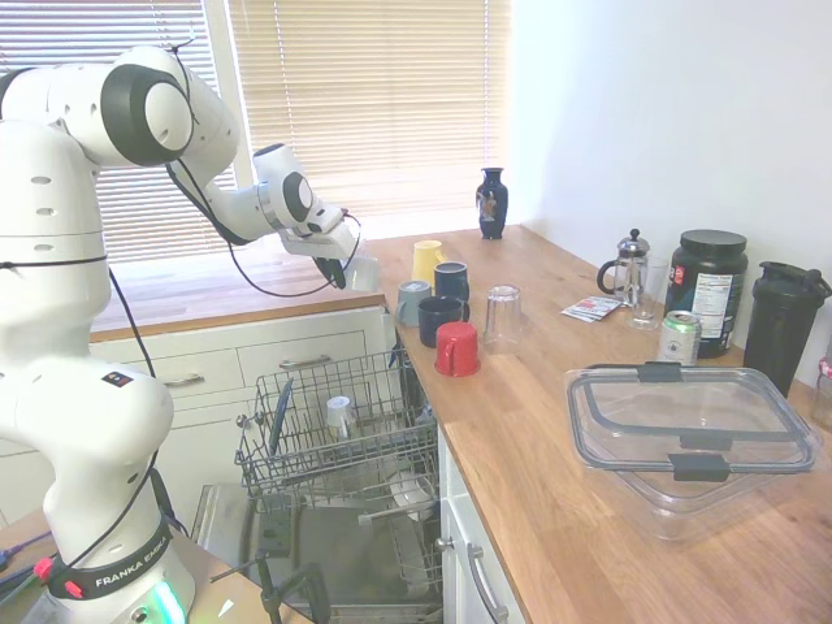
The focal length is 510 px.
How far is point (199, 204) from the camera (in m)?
0.859
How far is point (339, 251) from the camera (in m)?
1.065
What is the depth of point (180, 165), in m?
0.748
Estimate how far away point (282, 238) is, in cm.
114.4
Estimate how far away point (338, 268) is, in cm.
115.2
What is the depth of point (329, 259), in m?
1.120
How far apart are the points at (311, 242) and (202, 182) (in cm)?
32.7
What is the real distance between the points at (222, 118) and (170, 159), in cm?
16.5
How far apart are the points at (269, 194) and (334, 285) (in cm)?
32.1
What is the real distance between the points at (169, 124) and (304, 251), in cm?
59.5
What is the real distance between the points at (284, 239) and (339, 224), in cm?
17.2
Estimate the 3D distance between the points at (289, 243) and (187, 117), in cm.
58.0
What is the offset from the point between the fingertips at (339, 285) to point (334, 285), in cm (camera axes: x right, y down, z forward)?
-1.1, 0.0, -0.7
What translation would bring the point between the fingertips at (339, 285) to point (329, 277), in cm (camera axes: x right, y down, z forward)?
-2.1, -1.7, -2.1
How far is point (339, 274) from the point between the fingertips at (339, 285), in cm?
3.8
